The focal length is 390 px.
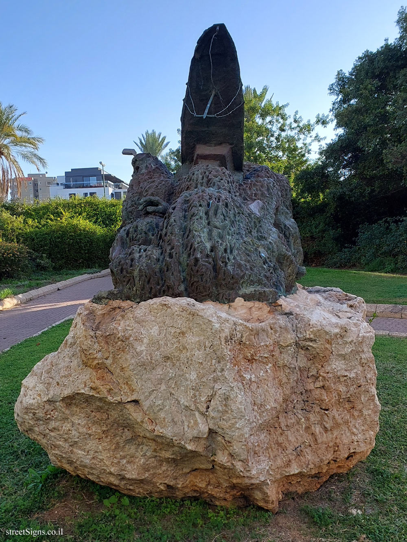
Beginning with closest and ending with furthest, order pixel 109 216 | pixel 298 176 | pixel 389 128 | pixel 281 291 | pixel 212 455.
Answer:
pixel 212 455, pixel 281 291, pixel 389 128, pixel 298 176, pixel 109 216

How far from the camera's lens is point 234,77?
302cm

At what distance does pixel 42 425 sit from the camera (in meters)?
2.02

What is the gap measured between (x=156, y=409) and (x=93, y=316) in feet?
2.19

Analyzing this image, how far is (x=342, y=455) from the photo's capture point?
2070 mm

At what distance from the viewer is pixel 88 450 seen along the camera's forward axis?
1.96 m

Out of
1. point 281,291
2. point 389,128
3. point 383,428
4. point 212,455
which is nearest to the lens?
point 212,455

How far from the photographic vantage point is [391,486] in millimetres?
2201

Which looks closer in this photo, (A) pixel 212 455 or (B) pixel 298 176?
(A) pixel 212 455

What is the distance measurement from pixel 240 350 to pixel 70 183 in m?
52.7

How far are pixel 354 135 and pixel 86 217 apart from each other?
10.9m

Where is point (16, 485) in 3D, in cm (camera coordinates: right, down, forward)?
(-111, 127, 229)

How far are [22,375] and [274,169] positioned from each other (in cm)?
1355

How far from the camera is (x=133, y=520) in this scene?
1940 mm

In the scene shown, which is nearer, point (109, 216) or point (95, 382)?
point (95, 382)

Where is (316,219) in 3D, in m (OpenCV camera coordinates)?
(4.23, -1.93, 14.50)

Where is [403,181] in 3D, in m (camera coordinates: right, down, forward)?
(5.93, -2.64, 11.41)

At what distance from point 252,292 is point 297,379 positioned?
0.52 m

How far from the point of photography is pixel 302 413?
199 centimetres

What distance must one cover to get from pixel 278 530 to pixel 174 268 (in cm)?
141

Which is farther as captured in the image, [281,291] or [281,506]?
[281,291]

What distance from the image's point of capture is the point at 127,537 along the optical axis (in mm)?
1832

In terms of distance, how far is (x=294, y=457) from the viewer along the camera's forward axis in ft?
6.38
